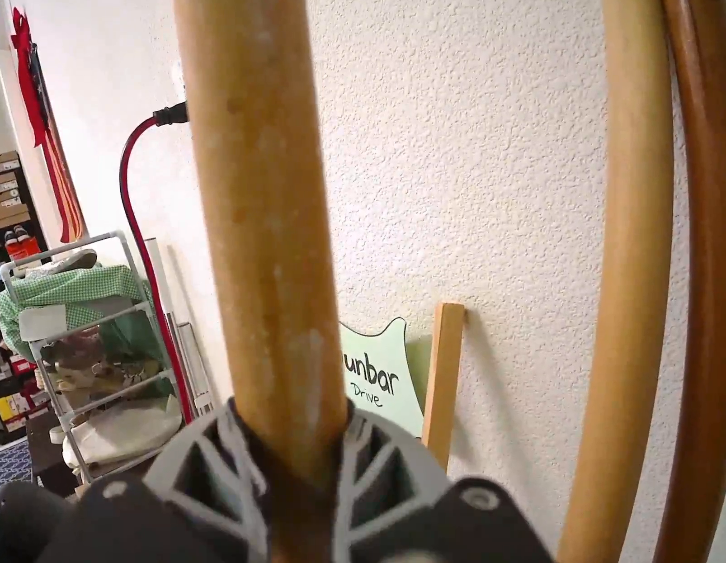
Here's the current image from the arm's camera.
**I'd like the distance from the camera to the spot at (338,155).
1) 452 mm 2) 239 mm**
1) 452 mm

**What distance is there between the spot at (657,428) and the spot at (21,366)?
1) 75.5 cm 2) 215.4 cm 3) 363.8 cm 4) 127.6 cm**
3) 363.8 cm

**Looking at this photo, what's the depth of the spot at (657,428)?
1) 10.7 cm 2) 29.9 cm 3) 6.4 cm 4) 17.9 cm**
2) 29.9 cm

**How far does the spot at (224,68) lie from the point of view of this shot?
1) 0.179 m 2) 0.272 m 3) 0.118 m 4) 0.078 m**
4) 0.078 m

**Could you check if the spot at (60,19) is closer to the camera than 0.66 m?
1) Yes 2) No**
2) No

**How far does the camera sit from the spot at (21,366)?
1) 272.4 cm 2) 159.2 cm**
1) 272.4 cm

